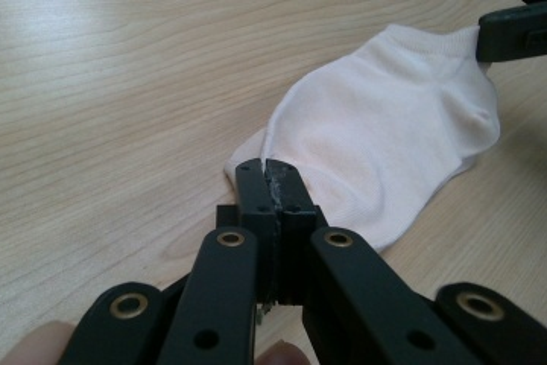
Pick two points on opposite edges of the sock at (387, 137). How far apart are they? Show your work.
True span ≈ 9.3 cm
Edges: (319, 68), (437, 188)
Span in the image = √((437 - 319)² + (188 - 68)²) = 168 px
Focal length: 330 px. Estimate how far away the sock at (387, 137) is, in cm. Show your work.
Distance from the camera = focal length · true span / span in the image = 330 · 9.3 / 168 = 18.3 cm
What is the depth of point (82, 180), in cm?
13.3
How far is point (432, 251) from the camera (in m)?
0.17
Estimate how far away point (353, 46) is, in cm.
24.9
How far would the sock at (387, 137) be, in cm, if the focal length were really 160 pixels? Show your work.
Distance from the camera = focal length · true span / span in the image = 160 · 9.3 / 168 = 8.9 cm
